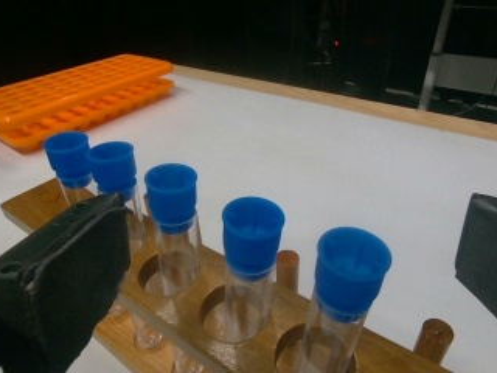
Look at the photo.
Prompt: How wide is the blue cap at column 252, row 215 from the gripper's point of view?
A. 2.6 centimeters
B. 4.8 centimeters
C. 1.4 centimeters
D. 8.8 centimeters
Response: C.

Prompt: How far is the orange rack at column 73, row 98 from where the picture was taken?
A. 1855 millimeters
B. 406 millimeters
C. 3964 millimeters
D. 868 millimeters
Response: B.

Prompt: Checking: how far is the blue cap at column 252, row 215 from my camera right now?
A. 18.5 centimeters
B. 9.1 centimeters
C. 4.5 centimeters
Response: B.

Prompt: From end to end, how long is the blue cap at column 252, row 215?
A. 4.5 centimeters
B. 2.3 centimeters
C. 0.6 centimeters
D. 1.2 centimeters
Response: B.

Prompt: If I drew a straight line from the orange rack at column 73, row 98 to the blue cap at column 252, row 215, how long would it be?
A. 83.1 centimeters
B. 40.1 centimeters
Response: B.

